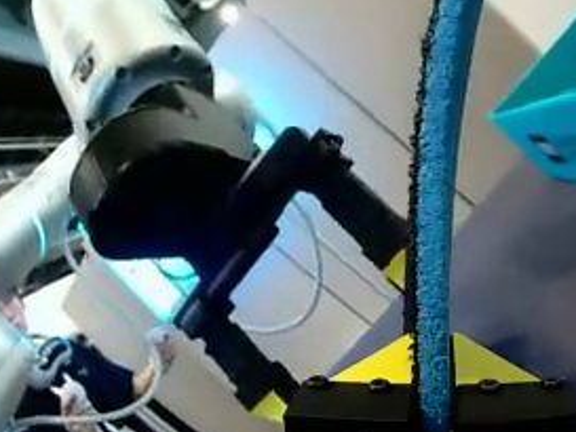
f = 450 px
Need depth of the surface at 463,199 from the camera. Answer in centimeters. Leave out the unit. 188.5
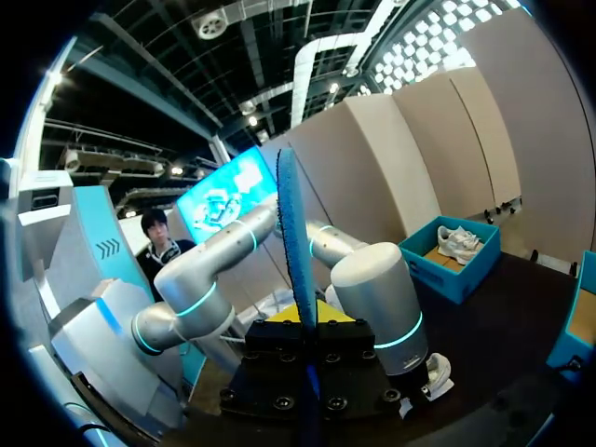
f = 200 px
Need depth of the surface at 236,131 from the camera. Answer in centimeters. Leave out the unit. 571.7
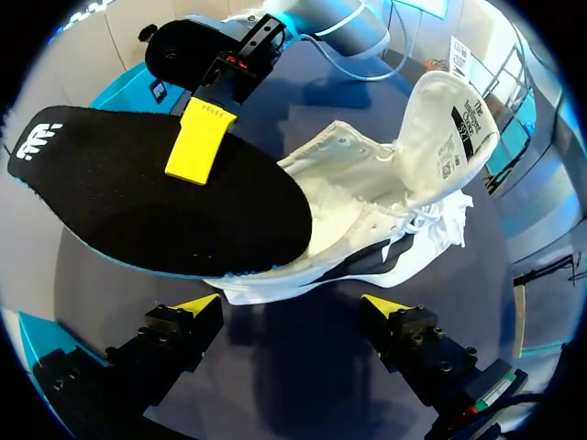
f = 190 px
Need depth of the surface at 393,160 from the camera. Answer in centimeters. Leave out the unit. 11.4
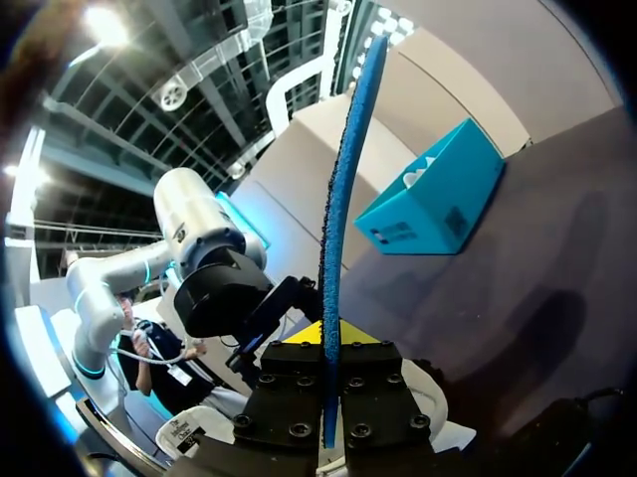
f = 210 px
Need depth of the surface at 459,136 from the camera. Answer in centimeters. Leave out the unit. 32.6
